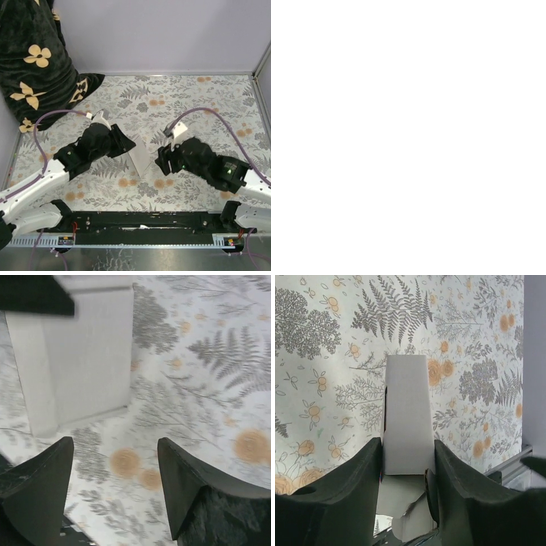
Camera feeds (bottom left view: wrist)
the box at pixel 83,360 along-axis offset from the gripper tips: 91 millimetres
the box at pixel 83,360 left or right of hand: left
